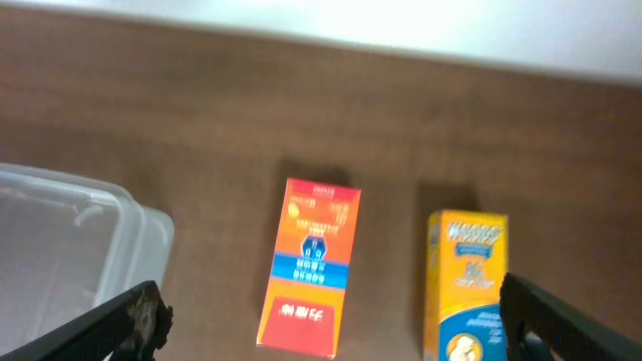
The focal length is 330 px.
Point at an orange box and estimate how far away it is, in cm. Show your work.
Position in the image: (299, 326)
Edges: (273, 260), (347, 274)
Span in the image = √((347 − 273)² + (274 − 260)²) = 75 px
Real span ≈ 6.5 cm
Depth = focal length × real span ÷ span in the image = 330 × 6.5 ÷ 75 = 28.6 cm
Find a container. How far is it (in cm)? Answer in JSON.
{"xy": [85, 241], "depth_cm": 33.5}
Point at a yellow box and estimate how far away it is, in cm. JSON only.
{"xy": [464, 336], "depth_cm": 26.4}
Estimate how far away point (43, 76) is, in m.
0.380
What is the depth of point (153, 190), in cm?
34.5
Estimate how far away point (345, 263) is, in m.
0.283
